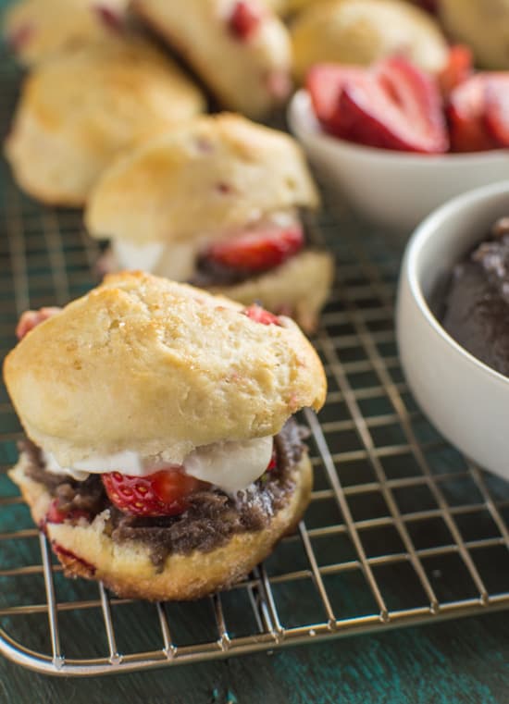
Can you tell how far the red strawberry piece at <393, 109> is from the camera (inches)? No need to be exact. Close to 15 in.
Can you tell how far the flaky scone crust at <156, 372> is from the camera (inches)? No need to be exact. Close to 11 in.
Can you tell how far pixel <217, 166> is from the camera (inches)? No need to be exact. Close to 14 in.
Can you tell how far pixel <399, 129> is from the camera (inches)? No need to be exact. Close to 15 in.
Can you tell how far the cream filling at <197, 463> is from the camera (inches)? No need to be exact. Close to 11 in.
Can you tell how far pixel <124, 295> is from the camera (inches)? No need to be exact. Close to 11 in.
